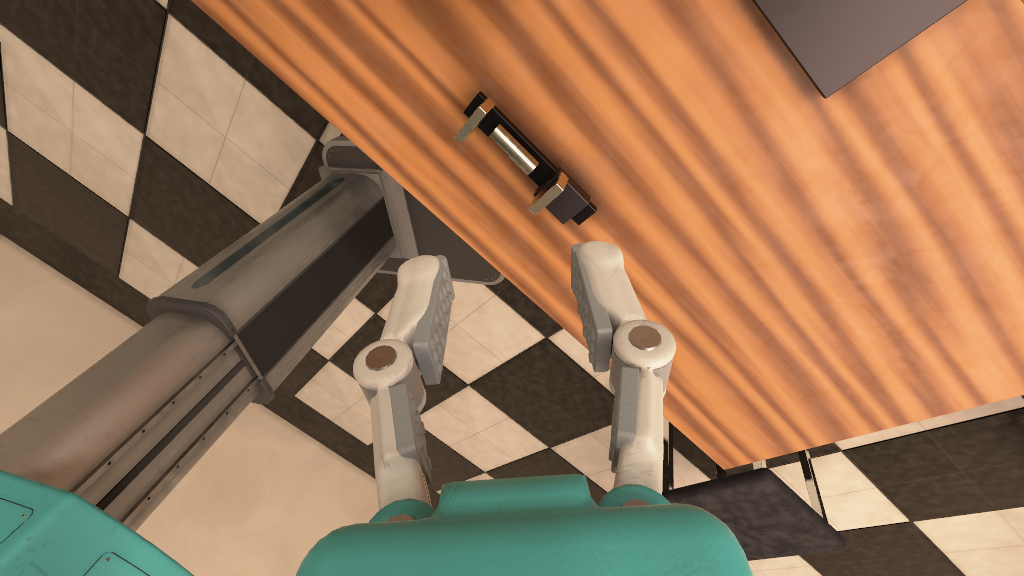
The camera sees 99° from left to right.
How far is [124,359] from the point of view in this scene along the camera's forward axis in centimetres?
78.3

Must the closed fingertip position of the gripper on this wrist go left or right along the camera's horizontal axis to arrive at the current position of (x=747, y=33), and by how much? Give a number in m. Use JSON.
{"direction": "right", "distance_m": 0.249}

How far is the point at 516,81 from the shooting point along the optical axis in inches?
21.88

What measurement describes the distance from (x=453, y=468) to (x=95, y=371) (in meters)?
2.397

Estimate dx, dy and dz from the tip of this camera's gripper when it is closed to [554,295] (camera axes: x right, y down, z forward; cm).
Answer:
(7.2, 1.1, 63.0)

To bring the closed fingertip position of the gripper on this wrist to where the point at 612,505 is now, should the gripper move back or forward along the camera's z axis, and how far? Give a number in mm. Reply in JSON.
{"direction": "back", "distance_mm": 52}

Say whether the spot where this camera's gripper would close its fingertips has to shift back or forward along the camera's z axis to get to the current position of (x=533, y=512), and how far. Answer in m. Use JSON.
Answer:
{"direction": "back", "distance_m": 0.061}

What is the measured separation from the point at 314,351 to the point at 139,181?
1137 millimetres

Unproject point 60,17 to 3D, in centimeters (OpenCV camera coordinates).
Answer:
(-164.4, -98.5, 160.4)

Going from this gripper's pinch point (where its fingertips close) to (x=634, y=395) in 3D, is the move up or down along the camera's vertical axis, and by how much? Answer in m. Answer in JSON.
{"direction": "down", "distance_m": 0.019}

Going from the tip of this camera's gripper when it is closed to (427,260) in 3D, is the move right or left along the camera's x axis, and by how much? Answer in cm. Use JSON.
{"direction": "left", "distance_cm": 2.3}

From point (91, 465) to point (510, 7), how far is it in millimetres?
895

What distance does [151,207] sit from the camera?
211.1 cm

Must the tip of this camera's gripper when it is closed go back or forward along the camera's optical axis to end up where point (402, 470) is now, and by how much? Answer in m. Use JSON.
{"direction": "back", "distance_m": 0.041}

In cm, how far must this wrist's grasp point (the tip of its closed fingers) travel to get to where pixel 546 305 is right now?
65.2

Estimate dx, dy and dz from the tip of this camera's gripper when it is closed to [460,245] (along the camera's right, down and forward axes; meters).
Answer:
(-0.165, -0.138, 1.296)

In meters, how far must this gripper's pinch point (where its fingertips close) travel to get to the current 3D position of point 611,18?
0.488

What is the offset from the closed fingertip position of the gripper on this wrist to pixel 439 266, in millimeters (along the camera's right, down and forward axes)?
(-20, -7, -1)

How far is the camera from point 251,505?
109.29 inches

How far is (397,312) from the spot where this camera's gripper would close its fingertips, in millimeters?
31
